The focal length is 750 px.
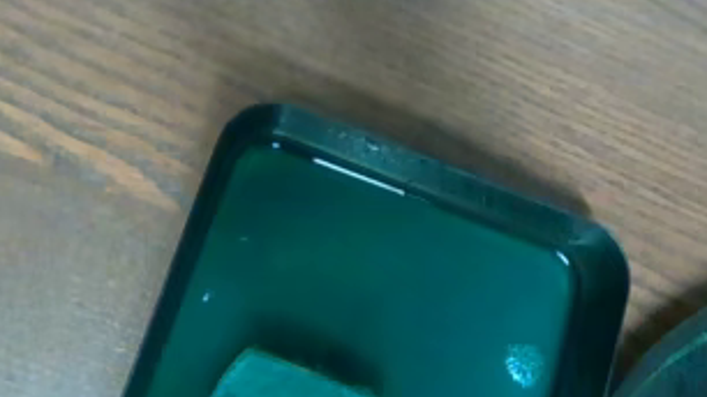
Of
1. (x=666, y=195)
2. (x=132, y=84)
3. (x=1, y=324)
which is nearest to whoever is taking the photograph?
(x=1, y=324)

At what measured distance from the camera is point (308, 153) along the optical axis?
343 millimetres

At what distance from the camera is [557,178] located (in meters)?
0.377

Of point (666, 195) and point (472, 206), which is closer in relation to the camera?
point (472, 206)

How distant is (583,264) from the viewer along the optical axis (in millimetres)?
353

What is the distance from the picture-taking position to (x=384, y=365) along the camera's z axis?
0.333m

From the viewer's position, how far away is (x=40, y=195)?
319 mm

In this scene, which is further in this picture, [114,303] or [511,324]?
[511,324]

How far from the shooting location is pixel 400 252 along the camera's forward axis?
34.5 centimetres

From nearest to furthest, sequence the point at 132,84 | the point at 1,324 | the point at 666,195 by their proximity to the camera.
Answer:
the point at 1,324 < the point at 132,84 < the point at 666,195

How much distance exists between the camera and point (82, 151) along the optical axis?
32.7cm

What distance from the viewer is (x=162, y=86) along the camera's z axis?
0.342 m

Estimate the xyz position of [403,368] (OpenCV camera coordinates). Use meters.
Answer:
(0.022, 0.075, 0.334)

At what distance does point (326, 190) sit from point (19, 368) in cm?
15.0

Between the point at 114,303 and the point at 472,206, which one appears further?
the point at 472,206

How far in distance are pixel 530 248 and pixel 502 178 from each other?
0.037 m

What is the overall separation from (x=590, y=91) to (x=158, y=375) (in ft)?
0.835

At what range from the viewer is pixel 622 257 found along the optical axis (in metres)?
0.328

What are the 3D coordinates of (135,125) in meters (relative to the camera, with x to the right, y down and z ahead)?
(-0.098, -0.033, 0.335)

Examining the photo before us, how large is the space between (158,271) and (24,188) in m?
0.067

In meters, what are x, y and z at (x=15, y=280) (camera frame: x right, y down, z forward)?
(-0.142, 0.034, 0.309)

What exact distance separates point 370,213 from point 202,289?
8.4 centimetres

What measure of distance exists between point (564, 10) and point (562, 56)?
0.087ft
